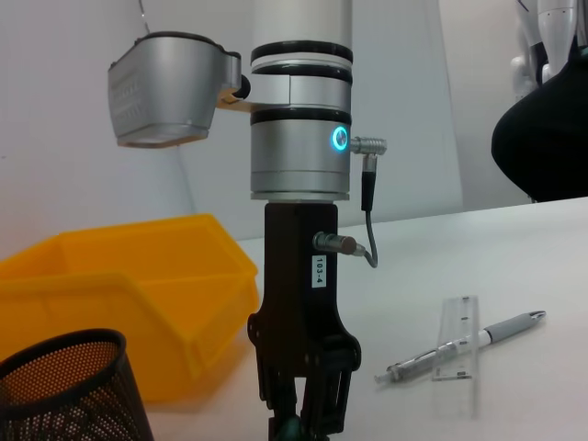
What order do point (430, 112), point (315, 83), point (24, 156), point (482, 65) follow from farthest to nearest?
point (482, 65), point (430, 112), point (24, 156), point (315, 83)

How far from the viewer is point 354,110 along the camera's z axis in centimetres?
76.5

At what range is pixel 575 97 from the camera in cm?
101.2

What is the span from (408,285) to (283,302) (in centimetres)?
30.7

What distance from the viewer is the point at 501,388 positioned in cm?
37.6

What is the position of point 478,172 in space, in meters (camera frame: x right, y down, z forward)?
(0.723, -0.192, 2.136)

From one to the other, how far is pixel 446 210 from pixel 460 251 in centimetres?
15.5

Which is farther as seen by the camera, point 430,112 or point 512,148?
point 512,148

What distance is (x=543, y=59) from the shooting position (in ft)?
6.028

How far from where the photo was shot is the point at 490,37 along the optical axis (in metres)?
1.991

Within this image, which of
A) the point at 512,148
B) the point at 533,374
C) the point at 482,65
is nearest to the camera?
the point at 533,374

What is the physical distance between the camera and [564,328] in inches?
16.95

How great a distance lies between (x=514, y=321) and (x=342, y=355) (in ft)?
0.700

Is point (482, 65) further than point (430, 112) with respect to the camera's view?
Yes

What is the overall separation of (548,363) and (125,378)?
11.10 inches

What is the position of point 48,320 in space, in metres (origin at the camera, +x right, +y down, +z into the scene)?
(-0.190, 0.078, 0.450)

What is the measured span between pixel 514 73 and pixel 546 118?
1076 mm

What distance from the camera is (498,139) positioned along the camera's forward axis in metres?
1.099

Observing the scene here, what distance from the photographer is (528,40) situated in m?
1.863

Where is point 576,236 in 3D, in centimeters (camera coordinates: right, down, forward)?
(30.4, 1.4, 59.5)

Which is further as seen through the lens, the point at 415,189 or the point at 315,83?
the point at 415,189

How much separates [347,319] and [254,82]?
0.308 m

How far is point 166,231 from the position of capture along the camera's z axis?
539 mm
